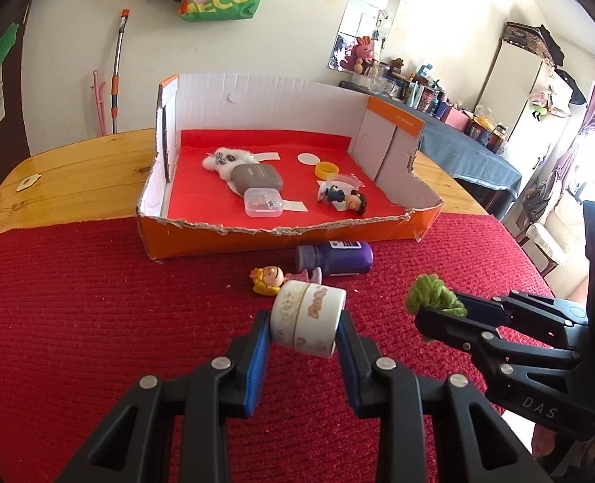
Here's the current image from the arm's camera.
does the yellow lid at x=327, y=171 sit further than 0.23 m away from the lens Yes
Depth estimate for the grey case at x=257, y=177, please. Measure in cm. About 24.2 cm from the camera.
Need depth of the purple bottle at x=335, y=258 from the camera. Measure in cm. 18.0 cm from the camera.
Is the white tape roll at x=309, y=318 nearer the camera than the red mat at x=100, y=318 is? Yes
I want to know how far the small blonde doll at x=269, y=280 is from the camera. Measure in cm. 16.3 cm.
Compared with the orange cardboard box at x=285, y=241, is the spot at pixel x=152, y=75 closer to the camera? No
